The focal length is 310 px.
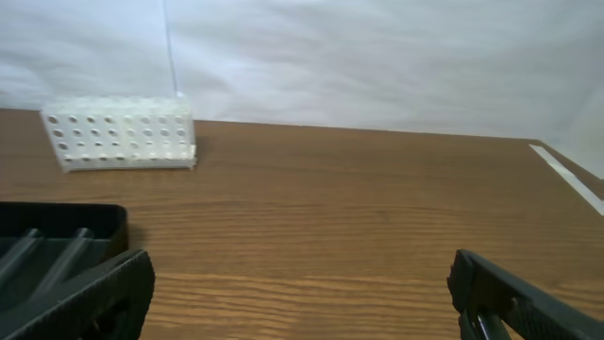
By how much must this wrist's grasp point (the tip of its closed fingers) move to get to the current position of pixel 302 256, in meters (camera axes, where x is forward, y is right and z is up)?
(0.241, 0.002, -0.061)

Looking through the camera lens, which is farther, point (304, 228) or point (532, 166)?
point (532, 166)

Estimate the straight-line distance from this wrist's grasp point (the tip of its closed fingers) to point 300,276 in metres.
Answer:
0.23

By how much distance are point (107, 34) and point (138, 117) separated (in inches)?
9.14

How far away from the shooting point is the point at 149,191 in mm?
417

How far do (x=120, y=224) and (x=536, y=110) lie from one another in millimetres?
767

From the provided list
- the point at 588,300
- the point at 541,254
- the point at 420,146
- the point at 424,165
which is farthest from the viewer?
the point at 420,146

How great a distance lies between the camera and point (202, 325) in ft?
0.86

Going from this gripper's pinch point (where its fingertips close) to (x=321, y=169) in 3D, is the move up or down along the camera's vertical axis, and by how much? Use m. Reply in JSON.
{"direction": "up", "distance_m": 0.036}

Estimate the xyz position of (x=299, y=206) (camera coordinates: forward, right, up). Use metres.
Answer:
(0.415, -0.002, -0.045)

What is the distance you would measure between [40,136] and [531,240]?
0.76 metres

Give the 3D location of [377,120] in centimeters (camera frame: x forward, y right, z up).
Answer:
(63.8, 15.7, 10.9)

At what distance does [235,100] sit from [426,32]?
37.1 cm

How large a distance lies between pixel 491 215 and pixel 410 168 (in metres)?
0.14

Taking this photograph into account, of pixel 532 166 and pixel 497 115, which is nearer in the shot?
pixel 532 166

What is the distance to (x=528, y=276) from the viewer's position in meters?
0.34

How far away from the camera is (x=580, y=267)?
359mm

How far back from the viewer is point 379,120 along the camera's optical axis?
0.64m

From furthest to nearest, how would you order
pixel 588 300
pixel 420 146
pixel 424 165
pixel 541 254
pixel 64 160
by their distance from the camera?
pixel 420 146 > pixel 424 165 > pixel 64 160 > pixel 541 254 > pixel 588 300

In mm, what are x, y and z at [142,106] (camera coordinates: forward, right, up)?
(425, -218, 92)

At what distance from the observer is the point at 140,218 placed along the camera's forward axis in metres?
0.37

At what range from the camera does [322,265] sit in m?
0.33

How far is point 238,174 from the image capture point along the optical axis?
18.43 inches

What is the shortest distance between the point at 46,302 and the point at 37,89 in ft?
2.32

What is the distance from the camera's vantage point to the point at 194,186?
0.43 m

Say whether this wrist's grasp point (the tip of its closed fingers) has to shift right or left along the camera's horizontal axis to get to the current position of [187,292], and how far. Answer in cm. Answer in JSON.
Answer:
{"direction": "left", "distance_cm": 10.7}

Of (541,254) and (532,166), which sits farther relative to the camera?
(532,166)
